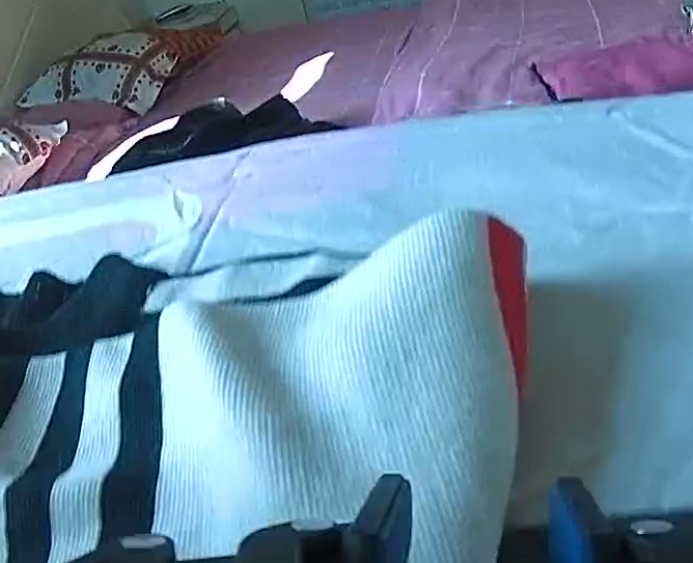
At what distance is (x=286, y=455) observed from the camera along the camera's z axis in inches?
8.09

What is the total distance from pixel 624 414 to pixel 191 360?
5.43 inches

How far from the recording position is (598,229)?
0.299m

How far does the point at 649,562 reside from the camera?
0.085 metres

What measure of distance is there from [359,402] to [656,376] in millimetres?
91

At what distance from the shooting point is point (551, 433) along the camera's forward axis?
21.7 cm

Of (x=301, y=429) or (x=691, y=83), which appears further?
(x=691, y=83)

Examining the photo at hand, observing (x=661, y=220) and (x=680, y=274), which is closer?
(x=680, y=274)

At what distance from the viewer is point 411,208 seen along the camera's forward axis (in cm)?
35.1

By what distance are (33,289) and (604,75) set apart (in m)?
0.891

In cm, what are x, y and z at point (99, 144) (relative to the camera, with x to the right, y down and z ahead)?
(-49.7, -27.0, 147.7)

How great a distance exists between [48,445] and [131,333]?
0.055 meters

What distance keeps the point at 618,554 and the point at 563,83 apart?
102.2 cm

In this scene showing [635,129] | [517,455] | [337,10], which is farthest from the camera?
[337,10]

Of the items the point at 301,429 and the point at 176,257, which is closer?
the point at 301,429

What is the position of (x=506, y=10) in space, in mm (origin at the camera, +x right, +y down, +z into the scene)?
(319, -570, 1534)

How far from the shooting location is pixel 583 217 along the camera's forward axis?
0.310 meters

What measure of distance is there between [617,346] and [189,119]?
3.822 ft

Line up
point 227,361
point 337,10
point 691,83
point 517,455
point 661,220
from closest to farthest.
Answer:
point 517,455 → point 227,361 → point 661,220 → point 691,83 → point 337,10

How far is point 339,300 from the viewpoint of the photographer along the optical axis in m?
0.256

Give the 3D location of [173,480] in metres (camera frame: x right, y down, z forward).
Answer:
(-0.053, 0.058, 0.222)

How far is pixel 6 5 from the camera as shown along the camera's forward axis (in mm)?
1785

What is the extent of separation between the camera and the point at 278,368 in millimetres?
242
